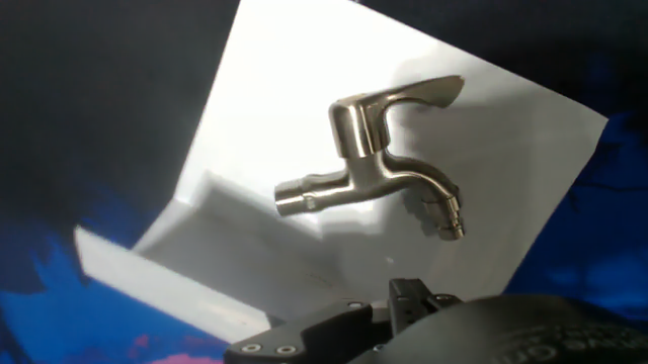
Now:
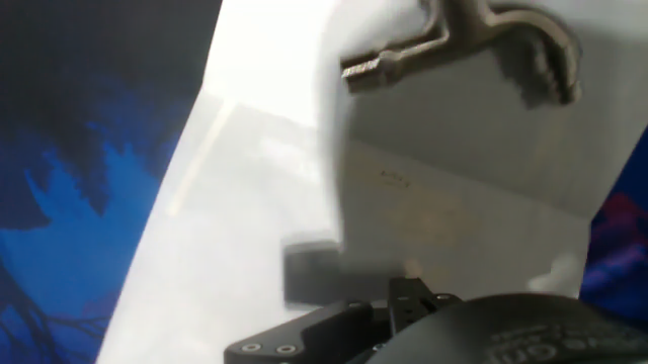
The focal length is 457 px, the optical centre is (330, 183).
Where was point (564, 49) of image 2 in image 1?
[448, 199]
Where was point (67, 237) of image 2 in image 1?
[56, 302]
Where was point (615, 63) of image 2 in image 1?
[495, 208]
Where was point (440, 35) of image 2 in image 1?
[350, 183]
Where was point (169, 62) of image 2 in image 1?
[148, 178]
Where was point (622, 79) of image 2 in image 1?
[501, 221]
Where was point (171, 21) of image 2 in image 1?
[152, 149]
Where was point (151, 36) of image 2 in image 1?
[136, 159]
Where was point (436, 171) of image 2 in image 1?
[354, 278]
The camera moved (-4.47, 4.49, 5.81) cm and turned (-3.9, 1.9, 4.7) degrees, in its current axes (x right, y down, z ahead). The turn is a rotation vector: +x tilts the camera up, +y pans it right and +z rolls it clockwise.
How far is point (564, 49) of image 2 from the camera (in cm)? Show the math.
Same point in image 1: (448, 199)
Lens distortion: small
Corrected for the turn = (448, 199) rotated by (3.9, -1.9, -4.7) degrees = (432, 159)
Parallax in x = 432 − 564 = -132 px
Pixels from centre = 432 − 330 = 102 px
Depth = (focal length × move right − pixels from centre × move ahead) ÷ parallax = (457 × (-4.47) − 102 × 5.81) ÷ (-132) = (-2042.79 − 592.62) ÷ (-132) = -2635.41 ÷ (-132) = 20.0 cm
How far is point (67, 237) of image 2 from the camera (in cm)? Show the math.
Same point in image 1: (56, 302)
Lens distortion: small
Corrected for the turn = (56, 302) rotated by (3.9, -1.9, -4.7) degrees = (49, 294)
Parallax in y = 294 − 237 = 57 px
Pixels from centre = 294 − 183 = 111 px
Depth = (focal length × move down − pixels from centre × move ahead) ÷ parallax = (457 × 4.49 − 111 × 5.81) ÷ 57 = (2051.93 − 644.91) ÷ 57 = 1407.02 ÷ 57 = 24.7 cm
